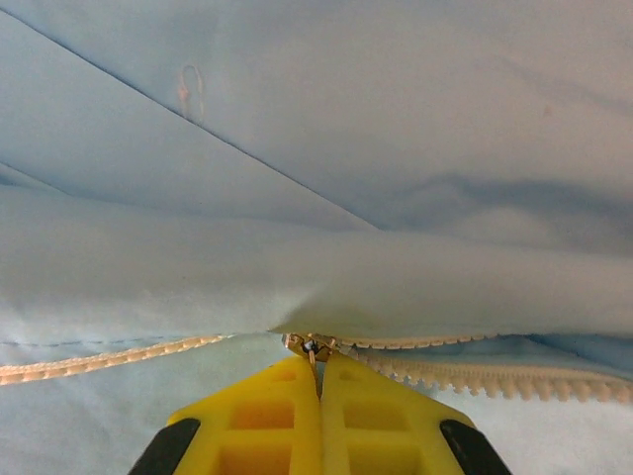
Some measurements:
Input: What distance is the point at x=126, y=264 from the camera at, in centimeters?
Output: 9.3cm
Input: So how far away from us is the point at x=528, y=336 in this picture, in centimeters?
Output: 10.4cm
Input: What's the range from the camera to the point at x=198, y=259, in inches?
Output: 3.7in
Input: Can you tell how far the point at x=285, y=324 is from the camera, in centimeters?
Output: 9.4cm
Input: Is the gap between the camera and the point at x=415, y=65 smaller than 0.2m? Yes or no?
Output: yes
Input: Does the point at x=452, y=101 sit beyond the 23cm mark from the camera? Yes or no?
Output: no
